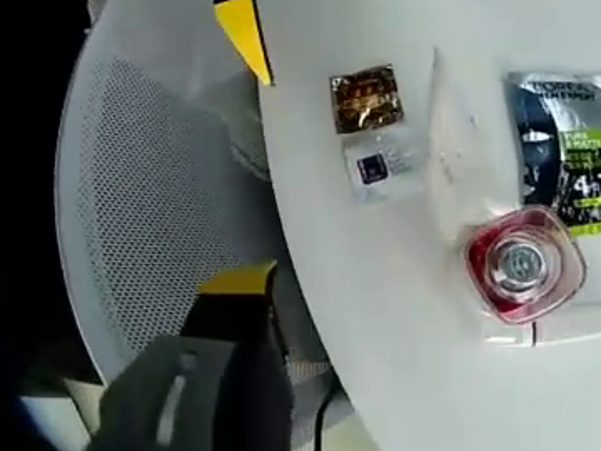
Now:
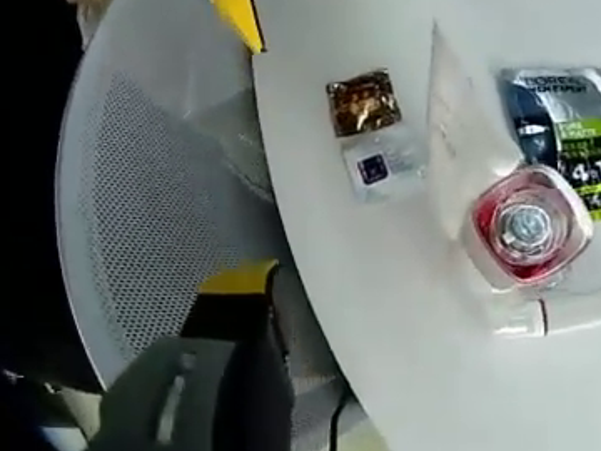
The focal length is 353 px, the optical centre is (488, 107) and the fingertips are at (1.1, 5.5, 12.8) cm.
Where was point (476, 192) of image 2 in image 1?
[473, 222]
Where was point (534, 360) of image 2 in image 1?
[527, 368]
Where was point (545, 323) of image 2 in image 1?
[533, 334]
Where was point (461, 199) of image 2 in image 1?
[458, 220]
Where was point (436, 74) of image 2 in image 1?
[437, 99]
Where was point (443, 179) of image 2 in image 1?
[441, 199]
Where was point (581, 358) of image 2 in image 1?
[575, 367]
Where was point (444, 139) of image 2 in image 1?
[443, 164]
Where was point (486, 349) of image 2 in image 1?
[478, 357]
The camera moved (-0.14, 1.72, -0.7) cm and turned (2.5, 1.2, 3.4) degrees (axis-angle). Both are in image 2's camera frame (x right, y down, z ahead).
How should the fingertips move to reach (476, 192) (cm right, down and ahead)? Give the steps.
Same point in image 1: (473, 222)
Lens distortion: small
Without the rotation = (473, 222) rotated by (-2.5, -1.2, -3.4) degrees = (473, 240)
Parallax in y = 240 - 192 = 48 px
Pixels from centre = 240 - 107 = 133 px
Depth = (focal length * move down - pixels from centre * move ahead) / parallax = (353 * 1.72 - 133 * (-0.7)) / 48 = (607.16 - (-93.1)) / 48 = 700.26 / 48 = 14.6 cm
Right of the camera = (x - centre x) * depth / focal length = (476 - 488) * 14.6 / 353 = -0.5 cm
Down from the camera = (y - centre y) * depth / focal length = (192 - 107) * 14.6 / 353 = 3.5 cm
From the fingertips = (right, down, depth) - fingertips = (-0.5, 3.5, 14.6) - (1.1, 5.5, 12.8) = (-1.6, -2.0, 1.8) cm
Between the fingers? no
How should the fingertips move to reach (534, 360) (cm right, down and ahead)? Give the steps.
Same point in image 1: (527, 368)
Lens distortion: too large to triangulate
Depth by eye ~ 21.8 cm
Right of the camera ~ 3.6 cm
Down from the camera ~ 19.4 cm
From the fingertips = (right, down, depth) - fingertips = (3.6, 19.4, 21.8) - (1.1, 5.5, 12.8) = (2.5, 13.9, 9.0) cm
Between the fingers? no
